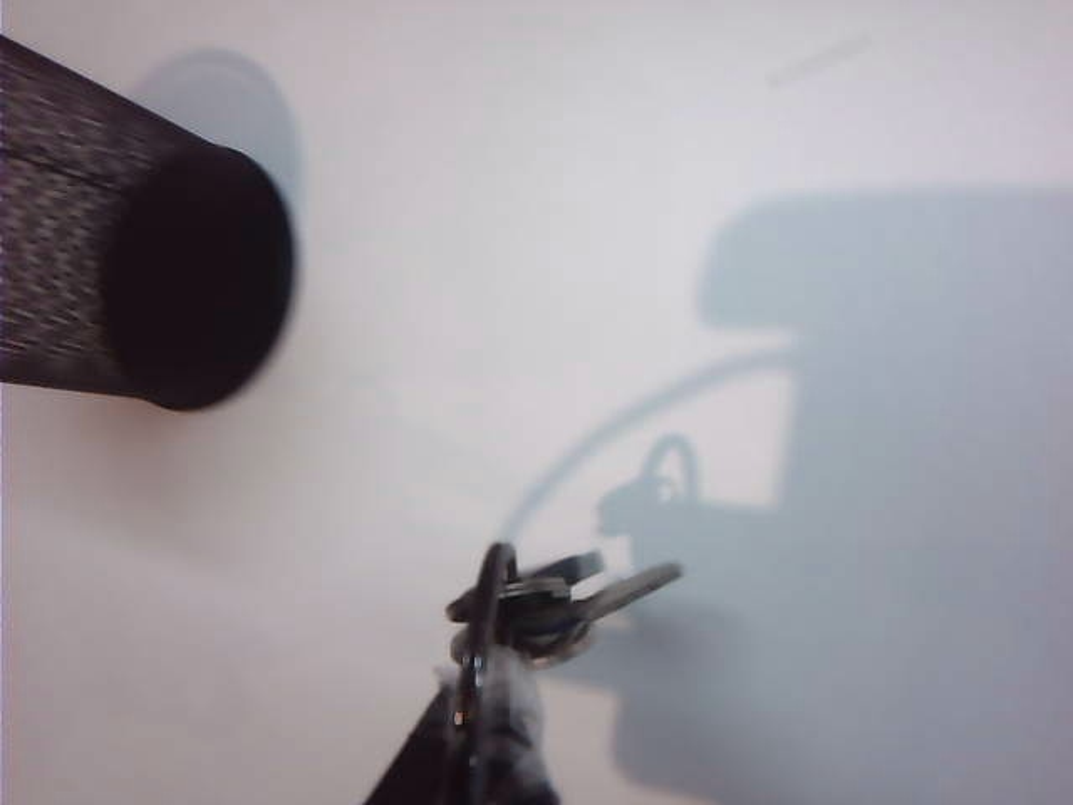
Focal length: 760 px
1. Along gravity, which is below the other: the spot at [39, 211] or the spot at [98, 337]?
The spot at [98, 337] is lower.
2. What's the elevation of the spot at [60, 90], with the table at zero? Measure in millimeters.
Its height is 74 mm.
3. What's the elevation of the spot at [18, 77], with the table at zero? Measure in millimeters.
It's 84 mm up.
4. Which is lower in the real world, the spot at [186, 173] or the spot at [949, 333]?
The spot at [949, 333] is lower.
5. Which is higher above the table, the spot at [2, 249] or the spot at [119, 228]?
It's the spot at [2, 249].
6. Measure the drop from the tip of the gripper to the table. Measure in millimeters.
I'd estimate 91 mm.
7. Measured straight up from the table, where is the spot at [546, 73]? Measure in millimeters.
It's 0 mm up.
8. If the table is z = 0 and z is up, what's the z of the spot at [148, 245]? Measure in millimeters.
It's 46 mm up.
